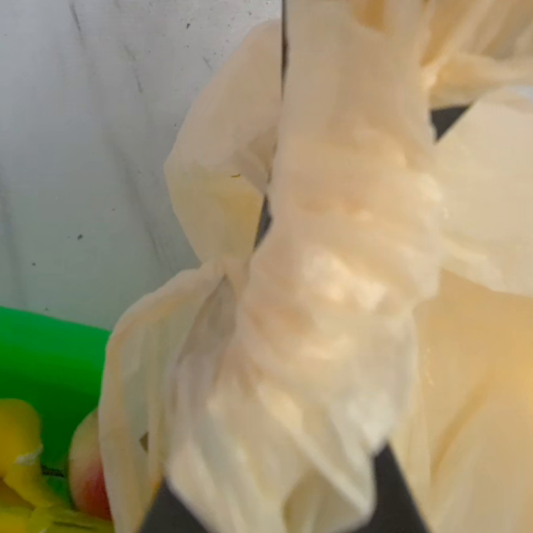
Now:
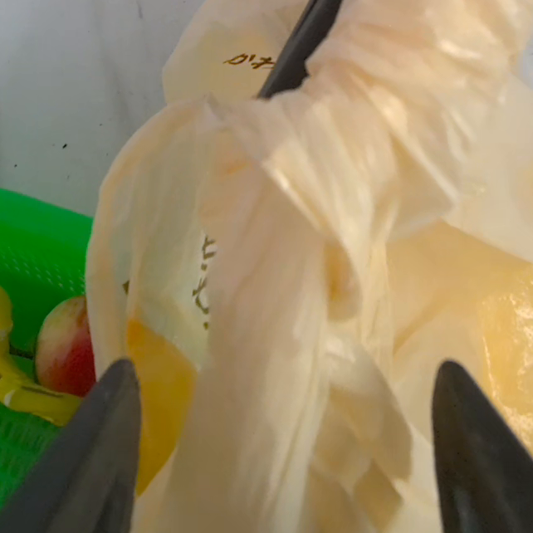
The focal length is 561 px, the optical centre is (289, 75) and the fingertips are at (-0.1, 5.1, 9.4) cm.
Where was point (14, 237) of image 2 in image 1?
[36, 355]
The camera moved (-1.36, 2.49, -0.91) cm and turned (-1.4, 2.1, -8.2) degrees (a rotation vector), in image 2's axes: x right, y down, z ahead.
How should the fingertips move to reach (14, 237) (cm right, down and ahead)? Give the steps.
In image 1: (36, 355)
Lens distortion: small, but non-square pixels can throw off triangulation
Estimated depth ≈ 26.4 cm
Right of the camera ≈ -13.0 cm
Down from the camera ≈ 7.1 cm
Offset = (right, down, depth) - fingertips = (-13.0, 7.1, 26.4) - (-0.1, 5.1, 9.4) = (-12.9, 2.0, 17.0) cm
Would closing now pinch that exact spot? no
